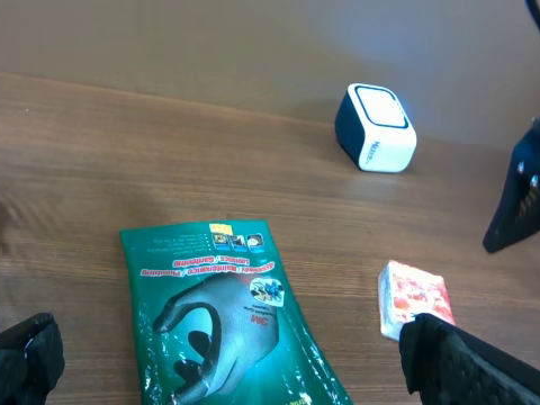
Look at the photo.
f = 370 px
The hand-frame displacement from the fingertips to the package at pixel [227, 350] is 0.6 centimetres to the left, 12.5 centimetres down and 10.7 centimetres forward.
